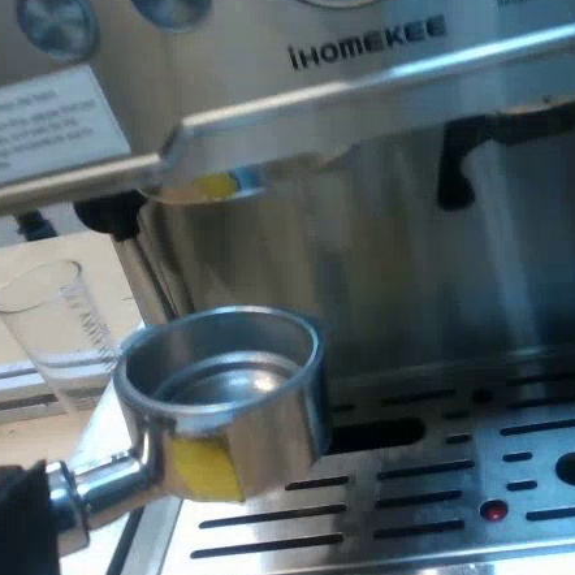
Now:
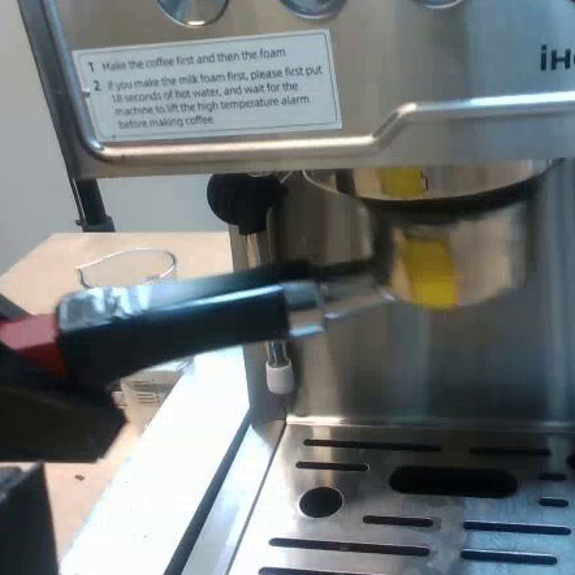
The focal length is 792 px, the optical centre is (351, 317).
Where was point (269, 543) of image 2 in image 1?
[200, 526]
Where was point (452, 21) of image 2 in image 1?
[198, 40]
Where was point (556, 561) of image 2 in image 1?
[460, 494]
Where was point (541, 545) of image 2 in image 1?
[447, 482]
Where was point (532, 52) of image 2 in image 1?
[282, 55]
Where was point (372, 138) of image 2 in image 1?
[159, 156]
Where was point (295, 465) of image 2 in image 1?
hidden
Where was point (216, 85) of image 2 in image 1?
[3, 133]
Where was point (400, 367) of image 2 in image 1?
hidden
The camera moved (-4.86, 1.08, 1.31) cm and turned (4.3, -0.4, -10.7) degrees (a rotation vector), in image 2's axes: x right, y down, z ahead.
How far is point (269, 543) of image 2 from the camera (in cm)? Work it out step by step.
In image 1: (200, 526)
Lens distortion: small
Corrected for the turn = (200, 526) rotated by (-4.3, 0.4, 10.7) degrees = (160, 558)
Shift in x = 160 - 269 = -109 px
Pixels from centre = 160 - 351 = -191 px
Depth = (focal length · move right - pixels from centre · move ahead) / shift = (792 · (-4.86) - (-191) · 1.31) / (-109) = (-3849.12 - (-250.21)) / (-109) = -3598.91 / (-109) = 33.0 cm
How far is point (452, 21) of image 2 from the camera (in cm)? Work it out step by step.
In image 1: (198, 40)
Lens distortion: small
Corrected for the turn = (198, 40) rotated by (-4.3, 0.4, 10.7) degrees = (255, 83)
Shift in x = 255 - 452 = -197 px
Pixels from centre = 255 - 351 = -96 px
Depth = (focal length · move right - pixels from centre · move ahead) / shift = (792 · (-4.86) - (-96) · 1.31) / (-197) = (-3849.12 - (-125.76)) / (-197) = -3723.36 / (-197) = 18.9 cm
